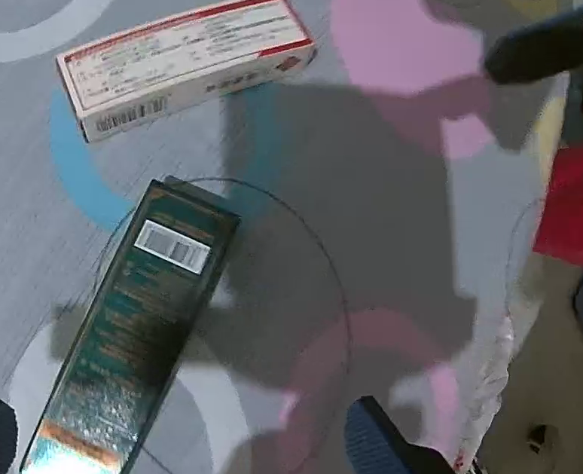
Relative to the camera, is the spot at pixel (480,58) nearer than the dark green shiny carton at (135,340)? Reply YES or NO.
NO
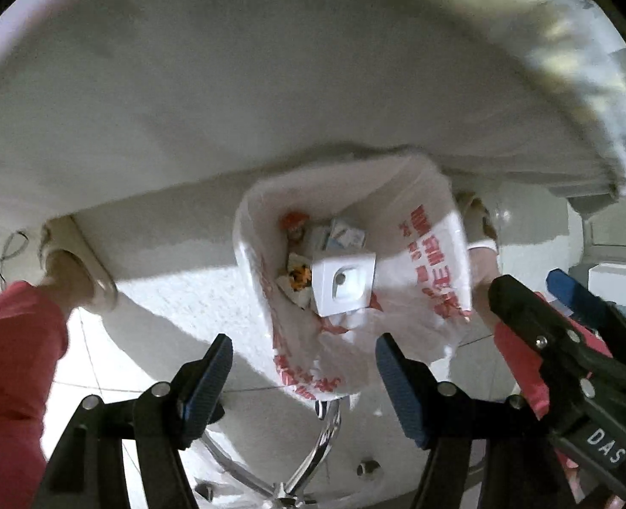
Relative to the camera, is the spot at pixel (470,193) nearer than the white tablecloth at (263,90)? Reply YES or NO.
NO
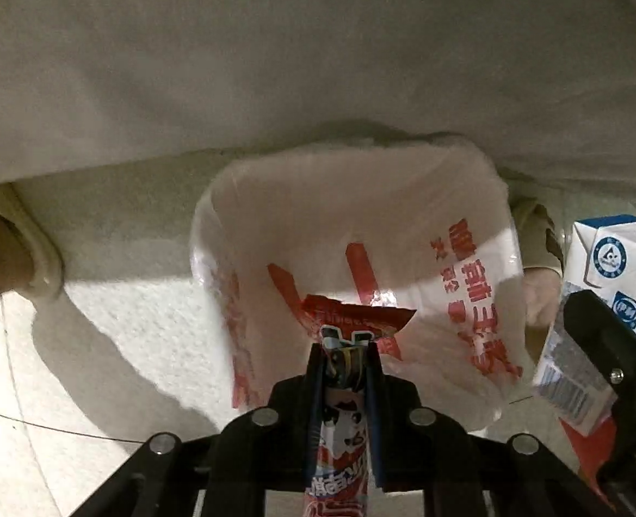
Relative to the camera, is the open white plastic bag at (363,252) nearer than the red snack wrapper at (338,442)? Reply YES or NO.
NO
